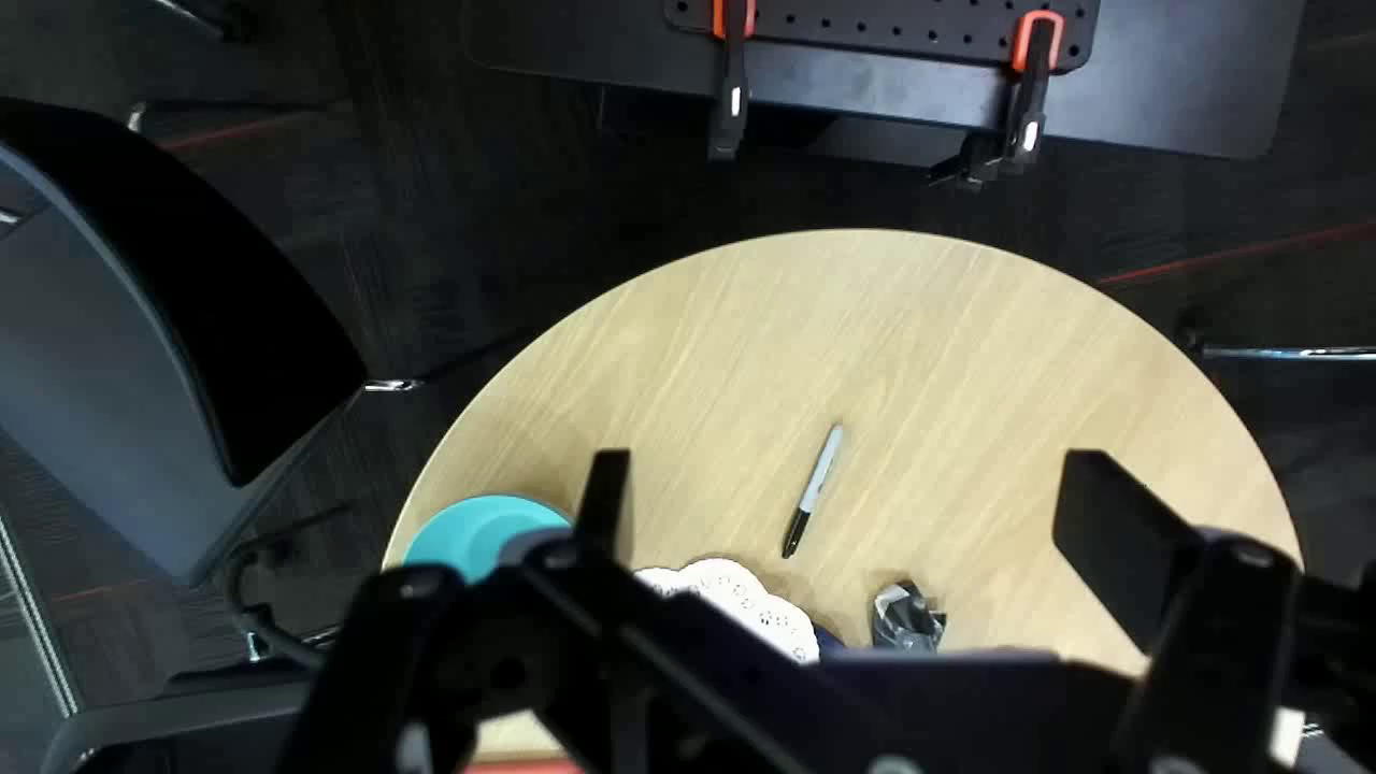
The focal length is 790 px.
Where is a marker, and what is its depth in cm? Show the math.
Pixel: (833, 436)
Edges: (784, 557), (841, 425)
Size in pixels = sqrt((841 - 784)^2 + (557 - 425)^2) = 144 px
Actual size ≈ 13.4 cm
Depth = focal length * actual size / size in pixels = 790 * 13.4 / 144 = 73.5 cm
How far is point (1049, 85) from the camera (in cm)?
67.6
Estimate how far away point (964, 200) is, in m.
1.420
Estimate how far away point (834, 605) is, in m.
0.756
